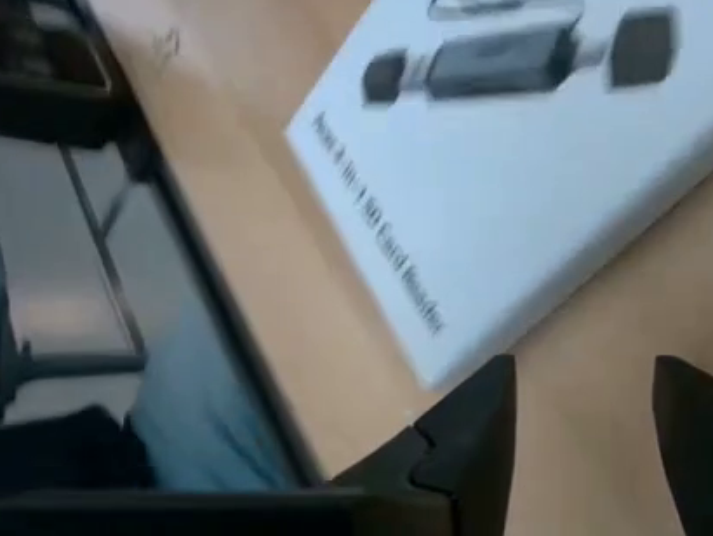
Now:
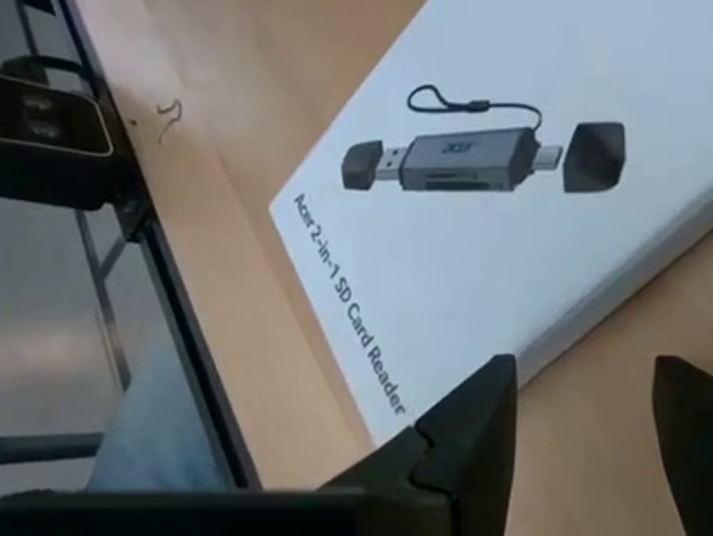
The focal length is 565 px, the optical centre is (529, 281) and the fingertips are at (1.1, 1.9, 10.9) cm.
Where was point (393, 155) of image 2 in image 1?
[419, 64]
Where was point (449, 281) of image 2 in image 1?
[485, 192]
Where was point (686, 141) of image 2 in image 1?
out of view
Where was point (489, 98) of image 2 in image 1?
out of view
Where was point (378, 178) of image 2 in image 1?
[404, 90]
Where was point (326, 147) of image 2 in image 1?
[344, 60]
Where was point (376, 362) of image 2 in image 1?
[412, 283]
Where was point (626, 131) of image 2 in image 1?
[680, 14]
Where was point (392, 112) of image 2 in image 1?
[416, 15]
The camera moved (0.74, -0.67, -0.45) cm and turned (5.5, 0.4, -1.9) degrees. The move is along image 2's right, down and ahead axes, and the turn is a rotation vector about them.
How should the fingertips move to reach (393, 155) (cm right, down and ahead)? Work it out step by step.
Same point in image 1: (419, 64)
Lens distortion: small
Without the rotation = (419, 64) rotated by (-5.5, -0.4, 1.9) degrees = (425, 121)
Parallax in y = 121 - 155 = -34 px
Pixels from centre = 121 - 281 = -160 px
Depth = (focal length * move down - pixels from centre * move ahead) / parallax = (565 * (-0.67) - (-160) * (-0.45)) / (-34) = (-378.55 - 72) / (-34) = -450.55 / (-34) = 13.3 cm
Right of the camera = (x - centre x) * depth / focal length = (393 - 529) * 13.3 / 565 = -3.2 cm
Down from the camera = (y - centre y) * depth / focal length = (155 - 281) * 13.3 / 565 = -3.0 cm
From the fingertips = (right, down, depth) - fingertips = (-3.2, -3.0, 13.3) - (1.1, 1.9, 10.9) = (-4.3, -4.9, 2.4) cm
Between the fingers? no
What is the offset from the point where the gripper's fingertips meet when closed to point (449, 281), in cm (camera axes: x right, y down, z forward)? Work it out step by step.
Same point in image 1: (485, 192)
Lens distortion: small
Without the rotation = (485, 192) rotated by (-5.5, -0.4, 1.9) degrees = (484, 245)
Parallax in y = 245 - 281 = -36 px
Pixels from centre = 245 - 281 = -36 px
Depth = (focal length * move down - pixels from centre * move ahead) / parallax = (565 * (-0.67) - (-36) * (-0.45)) / (-36) = (-378.55 - 16.2) / (-36) = -394.75 / (-36) = 11.0 cm
Right of the camera = (x - centre x) * depth / focal length = (449 - 529) * 11.0 / 565 = -1.6 cm
Down from the camera = (y - centre y) * depth / focal length = (281 - 281) * 11.0 / 565 = 0.0 cm
From the fingertips = (right, down, depth) - fingertips = (-1.6, 0.0, 11.0) - (1.1, 1.9, 10.9) = (-2.7, -1.9, 0.1) cm
Between the fingers? maybe
